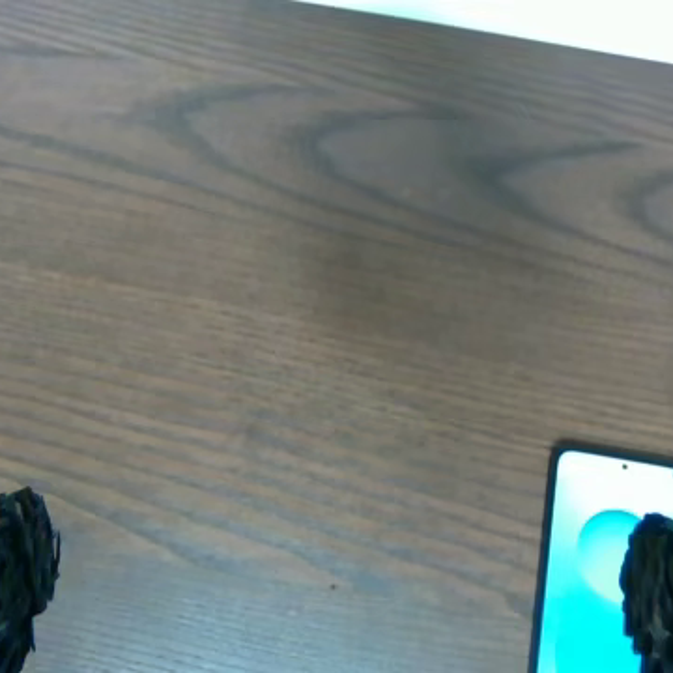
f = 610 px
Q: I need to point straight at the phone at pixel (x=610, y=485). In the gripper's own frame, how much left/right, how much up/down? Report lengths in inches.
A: 5.7 inches to the right, then 5.5 inches down.
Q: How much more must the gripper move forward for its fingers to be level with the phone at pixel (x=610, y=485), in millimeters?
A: About 183 millimeters.
